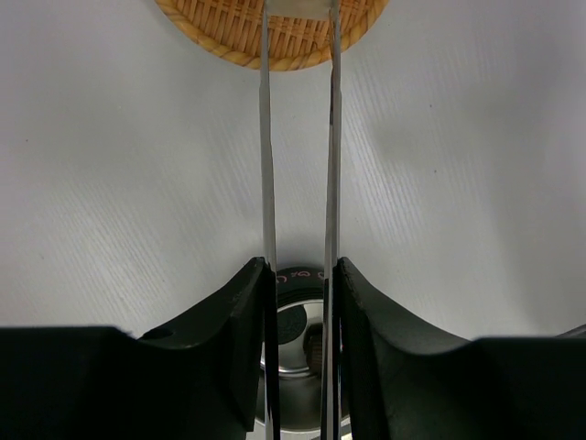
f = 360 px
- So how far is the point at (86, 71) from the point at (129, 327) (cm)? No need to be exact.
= 20
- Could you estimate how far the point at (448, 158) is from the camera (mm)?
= 304
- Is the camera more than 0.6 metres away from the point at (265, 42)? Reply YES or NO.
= NO.
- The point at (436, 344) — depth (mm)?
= 65
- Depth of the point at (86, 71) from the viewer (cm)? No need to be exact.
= 24
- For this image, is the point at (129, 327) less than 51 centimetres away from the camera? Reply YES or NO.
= YES.
